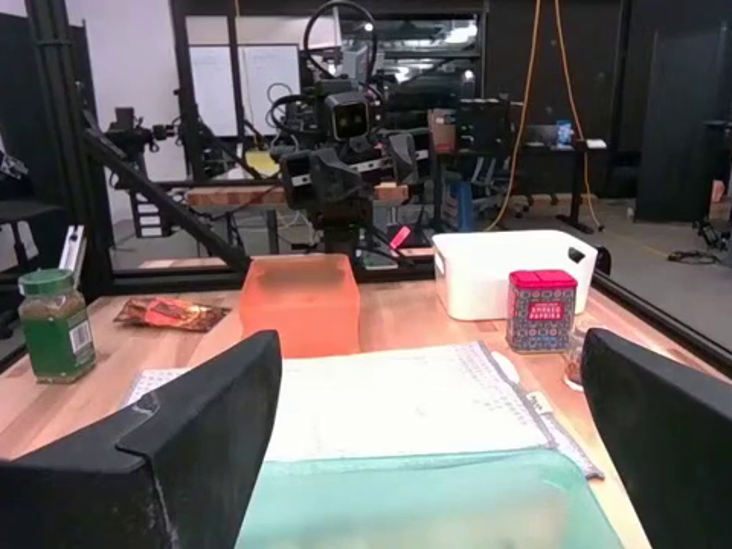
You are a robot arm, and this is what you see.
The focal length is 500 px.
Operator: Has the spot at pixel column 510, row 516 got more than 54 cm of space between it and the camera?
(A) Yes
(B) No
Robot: B
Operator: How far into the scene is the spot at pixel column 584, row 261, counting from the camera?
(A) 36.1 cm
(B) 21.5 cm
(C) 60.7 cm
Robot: C
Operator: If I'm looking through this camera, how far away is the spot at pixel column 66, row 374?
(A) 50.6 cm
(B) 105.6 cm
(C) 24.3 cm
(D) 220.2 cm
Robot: A
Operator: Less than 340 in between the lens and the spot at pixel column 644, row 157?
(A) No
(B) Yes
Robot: B
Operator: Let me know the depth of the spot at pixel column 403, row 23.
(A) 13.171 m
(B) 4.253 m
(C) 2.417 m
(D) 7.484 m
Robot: B
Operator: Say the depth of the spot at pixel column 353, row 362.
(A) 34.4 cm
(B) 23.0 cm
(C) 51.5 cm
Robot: C
